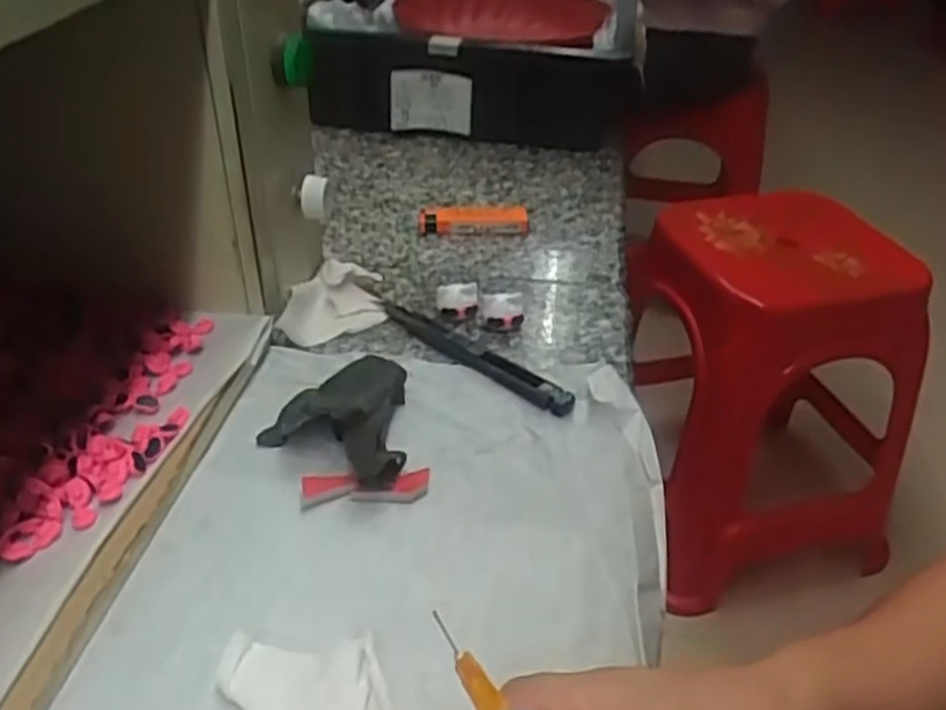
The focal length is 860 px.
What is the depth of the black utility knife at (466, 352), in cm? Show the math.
Edge pixels: (382, 307), (572, 409)
Actual span across the view ≈ 12.0 cm
Apparent span = √((572 - 382)² + (409 - 307)²) = 216 px
Depth = focal length × actual span / apparent span = 860 × 12.0 / 216 = 47.8 cm
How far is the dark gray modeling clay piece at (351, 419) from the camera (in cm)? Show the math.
Edge pixels: (257, 435), (387, 435)
Actual span across the view ≈ 6.3 cm
Apparent span = 387 - 257 = 130 px
Depth = focal length × actual span / apparent span = 860 × 6.3 / 130 = 41.7 cm
